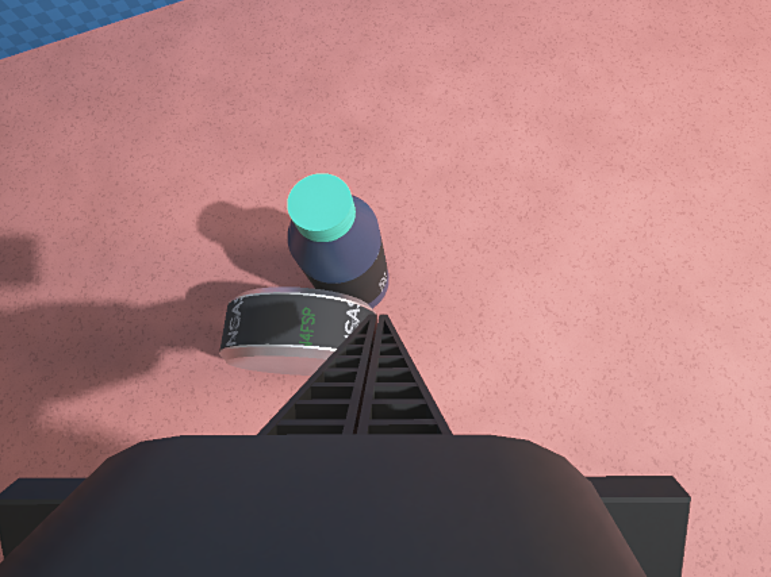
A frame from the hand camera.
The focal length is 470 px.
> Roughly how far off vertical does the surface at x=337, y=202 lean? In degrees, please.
90°
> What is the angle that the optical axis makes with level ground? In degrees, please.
72°
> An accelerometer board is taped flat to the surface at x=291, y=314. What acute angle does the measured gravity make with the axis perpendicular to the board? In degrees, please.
7°
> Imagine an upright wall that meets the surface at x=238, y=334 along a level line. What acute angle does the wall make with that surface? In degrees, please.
57°
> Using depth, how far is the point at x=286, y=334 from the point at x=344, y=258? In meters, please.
0.046 meters
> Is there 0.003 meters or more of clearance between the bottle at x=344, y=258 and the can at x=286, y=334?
yep
